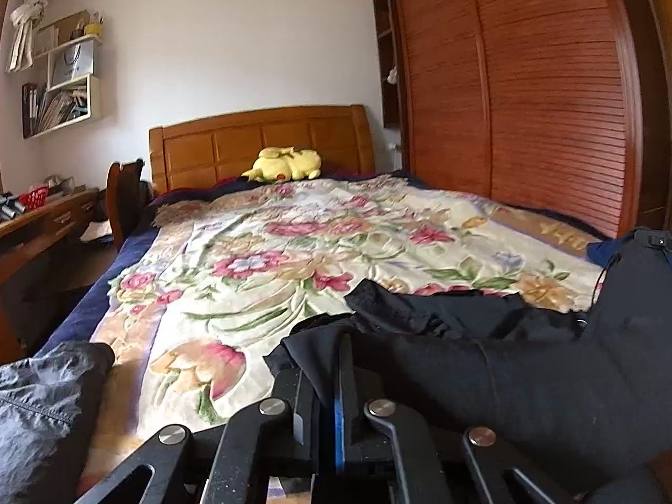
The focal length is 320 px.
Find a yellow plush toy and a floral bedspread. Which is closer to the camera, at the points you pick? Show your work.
Yellow plush toy: pixel (277, 163), depth ≈ 171.7 cm
Floral bedspread: pixel (233, 269), depth ≈ 79.8 cm
Compare the depths: 79.8 < 171.7
Closer: floral bedspread
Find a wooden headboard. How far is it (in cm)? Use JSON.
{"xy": [198, 153], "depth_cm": 175.1}
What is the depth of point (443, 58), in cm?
131.4
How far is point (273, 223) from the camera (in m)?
1.181
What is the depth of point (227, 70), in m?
1.721
